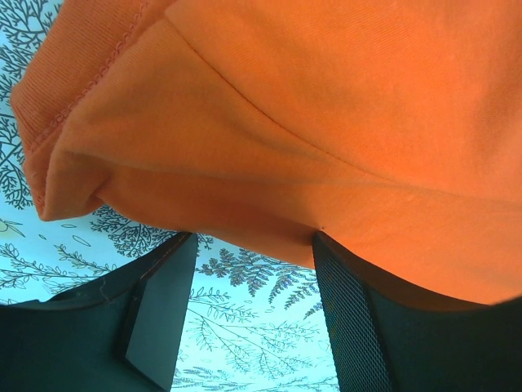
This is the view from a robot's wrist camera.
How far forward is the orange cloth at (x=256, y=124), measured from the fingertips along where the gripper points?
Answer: 0.5 centimetres
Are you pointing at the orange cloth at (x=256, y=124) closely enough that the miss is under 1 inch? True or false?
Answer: False
